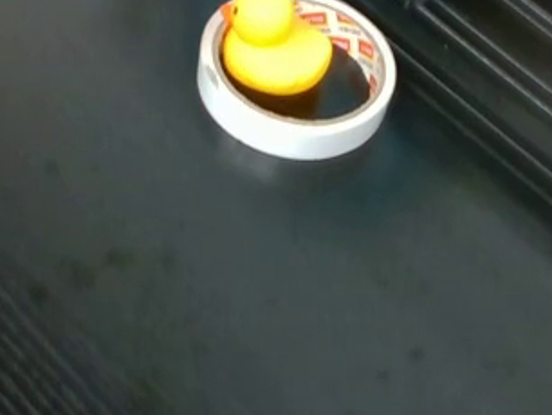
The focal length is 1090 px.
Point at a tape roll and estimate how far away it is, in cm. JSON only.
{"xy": [267, 130], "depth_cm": 49.8}
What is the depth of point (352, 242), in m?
0.485
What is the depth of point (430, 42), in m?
0.539
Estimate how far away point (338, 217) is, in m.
0.491
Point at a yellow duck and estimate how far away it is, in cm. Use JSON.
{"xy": [275, 53], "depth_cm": 51.3}
